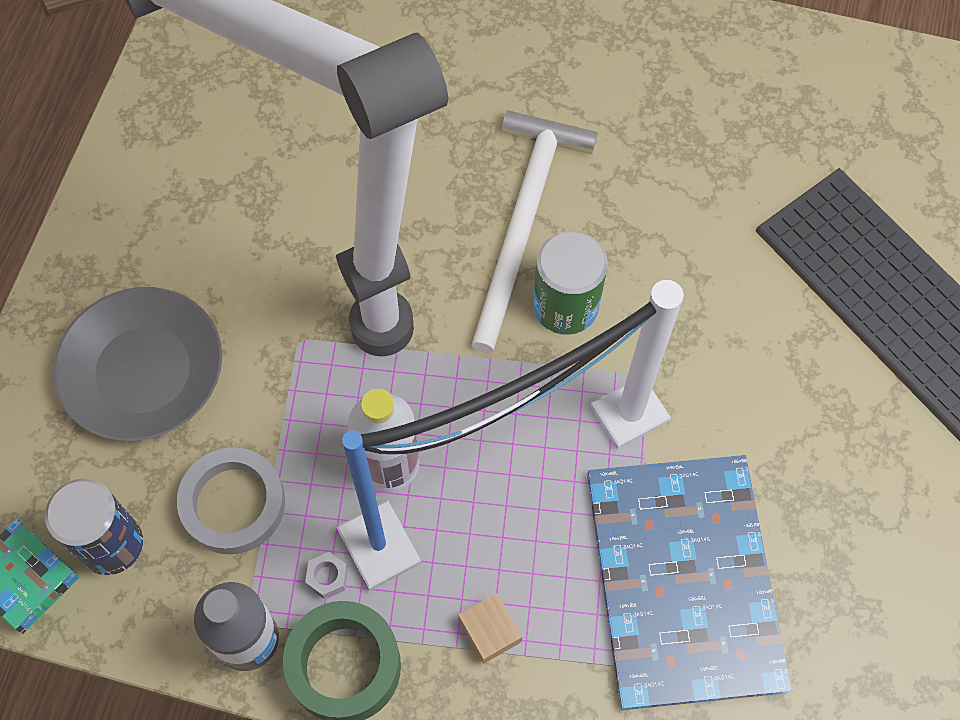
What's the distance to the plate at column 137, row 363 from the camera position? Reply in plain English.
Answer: Looks like 1.40 meters.
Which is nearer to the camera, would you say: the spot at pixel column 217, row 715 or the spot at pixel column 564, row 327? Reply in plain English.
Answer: That would be the spot at pixel column 564, row 327.
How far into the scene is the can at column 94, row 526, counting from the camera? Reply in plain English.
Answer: It's about 1.21 meters away.
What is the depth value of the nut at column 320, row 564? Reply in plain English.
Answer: Close to 1.30 meters.
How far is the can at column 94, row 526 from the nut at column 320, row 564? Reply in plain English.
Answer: 0.23 meters or so.
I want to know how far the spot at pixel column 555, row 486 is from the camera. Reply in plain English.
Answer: About 1.35 meters from the camera.
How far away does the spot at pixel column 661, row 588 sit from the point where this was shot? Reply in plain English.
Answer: Around 1.29 meters.
